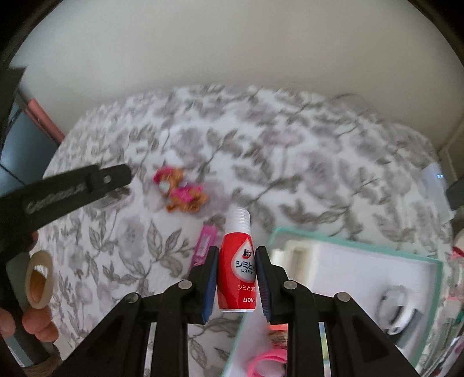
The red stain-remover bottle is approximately 0.9 inches in width.
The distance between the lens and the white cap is 5.0 inches.
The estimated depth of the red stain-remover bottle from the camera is 4.0 inches.
